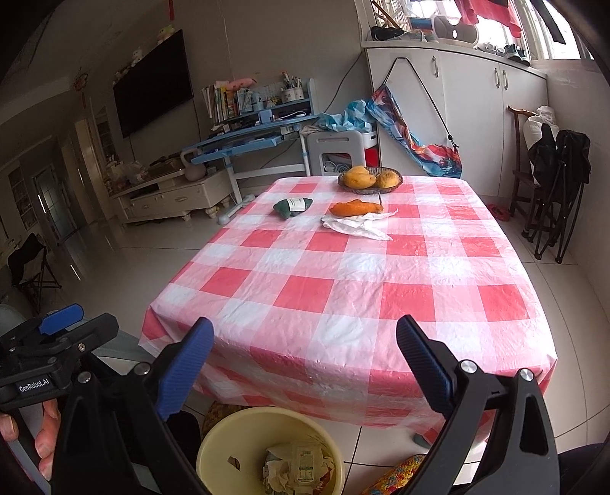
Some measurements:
> How far is the red-checked table at (342,274) from where the picture was taken, in millimetres?
276mm.
> Give me the depth of the white stool at (335,149). Give it in millimetres.
1214mm.
> Need the farther of the blue desk at (252,141) and the yellow bin at (233,449) from the camera.
The blue desk.
> distance camera the dark green packet at (292,206)
Give it in millimetres.
418mm.
> Depth-wise, the point at (124,264) or the crumpled white wrapper at (357,226): which comes first?
The crumpled white wrapper at (357,226).
> is the point at (133,186) more distant from the lens than the point at (294,96)
Yes.
> Work out how much farther the point at (304,192) lies from the camera than the point at (302,451) does. Give it in millimetres.
187mm.
> Depth to the point at (240,115), please. Give it in millimetres.
1375mm.
